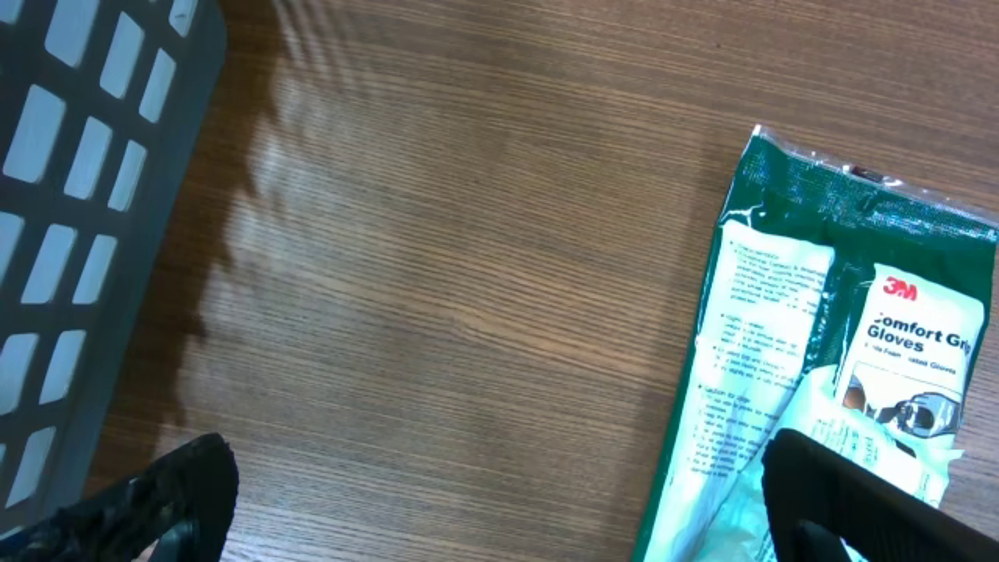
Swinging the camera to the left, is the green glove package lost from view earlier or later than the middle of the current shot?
earlier
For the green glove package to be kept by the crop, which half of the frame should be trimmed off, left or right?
left
